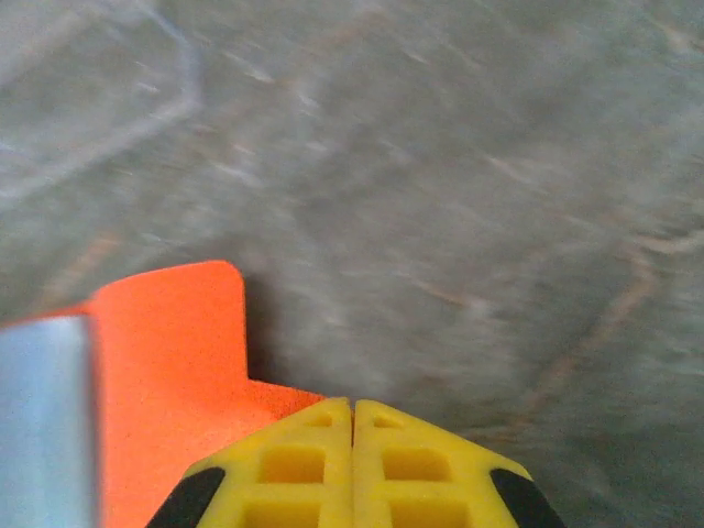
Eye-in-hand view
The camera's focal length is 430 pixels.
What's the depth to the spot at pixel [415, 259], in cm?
Approximately 10.3 centimeters
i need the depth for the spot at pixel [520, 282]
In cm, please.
Approximately 9.3 centimeters
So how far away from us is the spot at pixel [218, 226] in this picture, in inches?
Approximately 5.1 inches
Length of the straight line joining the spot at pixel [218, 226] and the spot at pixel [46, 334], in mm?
Approximately 69 millimeters
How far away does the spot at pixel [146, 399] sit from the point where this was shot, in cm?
Approximately 11.4 centimeters
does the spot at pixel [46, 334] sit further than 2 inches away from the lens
Yes
